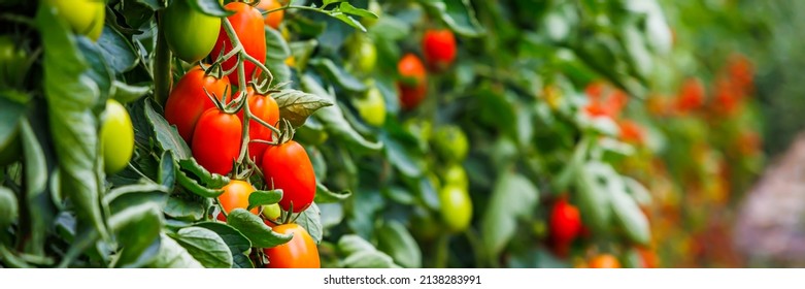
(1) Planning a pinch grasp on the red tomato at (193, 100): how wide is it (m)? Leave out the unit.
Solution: 0.04
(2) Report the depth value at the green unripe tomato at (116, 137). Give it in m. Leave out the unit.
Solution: 1.16
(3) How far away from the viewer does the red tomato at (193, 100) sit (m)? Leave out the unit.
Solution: 1.33
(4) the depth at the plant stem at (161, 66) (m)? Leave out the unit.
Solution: 1.36
